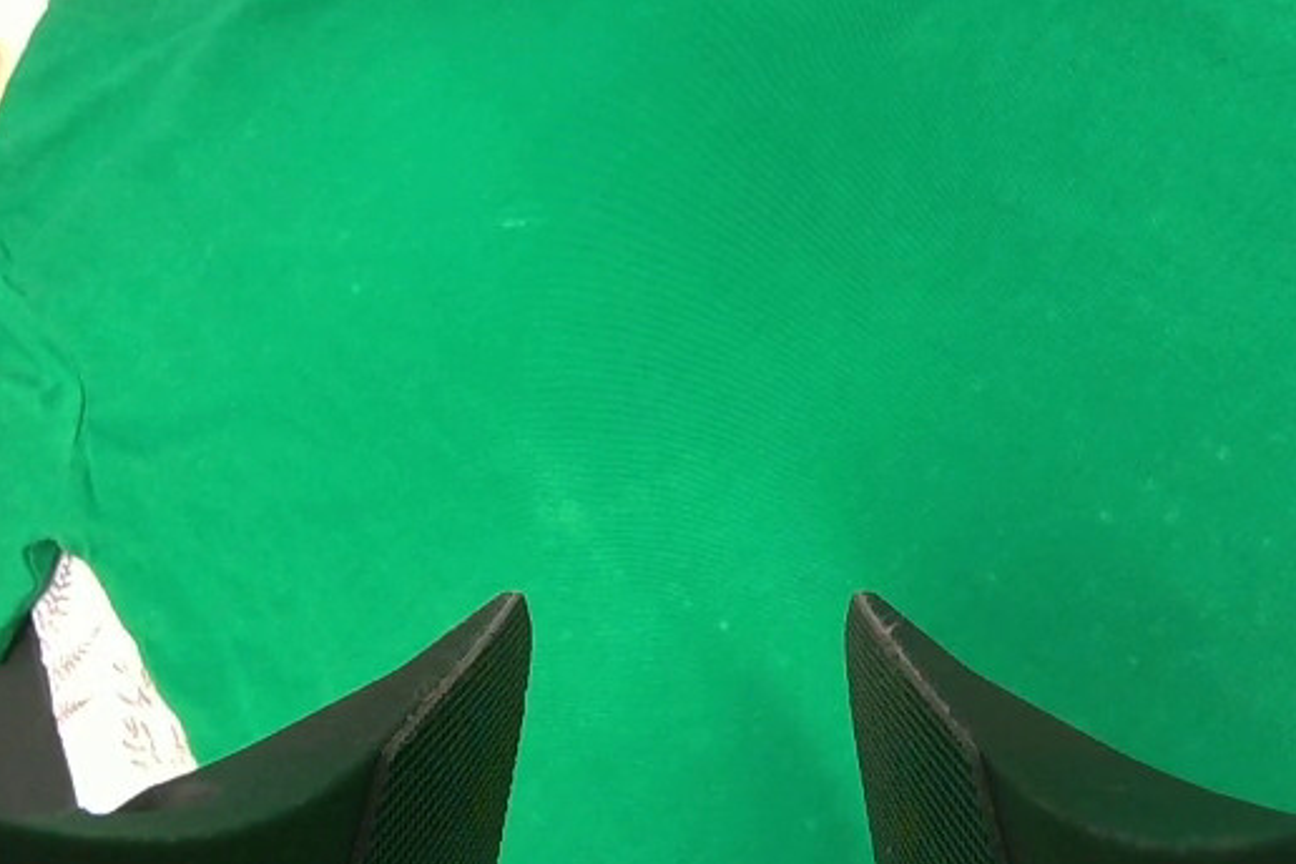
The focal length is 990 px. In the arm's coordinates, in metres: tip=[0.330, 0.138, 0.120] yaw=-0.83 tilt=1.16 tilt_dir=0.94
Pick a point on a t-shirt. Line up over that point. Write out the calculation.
T-shirt: at (679, 259)
Where the gripper would land: (865, 664)
Gap right in the picture ≈ -0.051 m
Gap up in the picture ≈ 0.117 m
Picture right, in the arm's axes = (cos(yaw), sin(yaw)) = (cos(-0.83), sin(-0.83)) = (0.675, -0.738)
Picture up, in the arm's axes = (-sin(yaw), cos(yaw)) = (0.738, 0.675)
Move = gap right × picture right + gap up × picture up = -0.051 × (0.675, -0.738) + 0.117 × (0.738, 0.675) = (0.052, 0.117) m
New position = tip + move = (0.330, 0.138) + (0.052, 0.117) = (0.382, 0.255) m
Length of the move = √(0.052² + 0.117²) = 0.128 m
Lined up before moving (within 0.02 m)? 0.128 ≥ 0.02, so no
